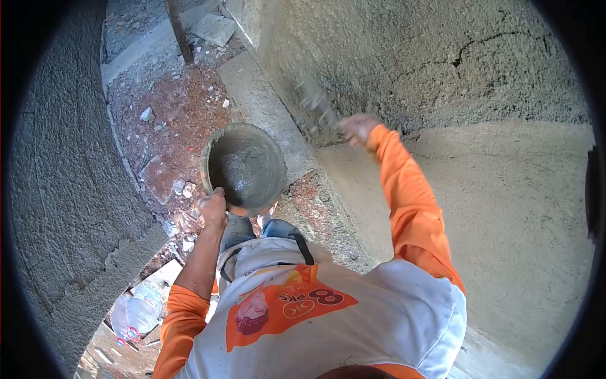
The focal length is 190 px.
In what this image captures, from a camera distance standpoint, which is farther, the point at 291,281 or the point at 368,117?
the point at 368,117

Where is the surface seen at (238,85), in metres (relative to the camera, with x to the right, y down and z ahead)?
(-0.427, -0.695, 1.035)

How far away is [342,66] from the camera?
504 millimetres

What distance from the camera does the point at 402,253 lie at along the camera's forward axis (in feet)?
1.015

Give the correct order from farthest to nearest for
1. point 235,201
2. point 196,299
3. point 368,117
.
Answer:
point 235,201, point 368,117, point 196,299

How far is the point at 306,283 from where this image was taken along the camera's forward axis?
310 millimetres

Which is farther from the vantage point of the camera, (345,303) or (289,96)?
(289,96)

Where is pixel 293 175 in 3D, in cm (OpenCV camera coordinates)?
(-7.8, -12.4, 123.7)

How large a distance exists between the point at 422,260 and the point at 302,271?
207 millimetres

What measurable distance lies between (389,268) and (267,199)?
1.222 feet

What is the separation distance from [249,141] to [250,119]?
652 mm

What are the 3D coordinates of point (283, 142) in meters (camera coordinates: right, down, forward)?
(-0.139, -0.329, 1.192)

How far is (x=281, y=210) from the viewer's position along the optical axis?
4.225 feet

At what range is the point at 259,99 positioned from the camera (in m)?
1.090

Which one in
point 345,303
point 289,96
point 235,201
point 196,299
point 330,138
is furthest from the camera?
point 289,96

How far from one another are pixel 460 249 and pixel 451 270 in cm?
37.4

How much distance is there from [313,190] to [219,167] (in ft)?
2.611

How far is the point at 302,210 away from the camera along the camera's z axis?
4.295 feet

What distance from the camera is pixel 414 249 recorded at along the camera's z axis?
0.272 m

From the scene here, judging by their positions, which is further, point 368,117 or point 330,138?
point 330,138

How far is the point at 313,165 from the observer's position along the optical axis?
124.0 centimetres

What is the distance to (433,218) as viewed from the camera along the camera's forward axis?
0.300 meters

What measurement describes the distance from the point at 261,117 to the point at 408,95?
94.6 cm
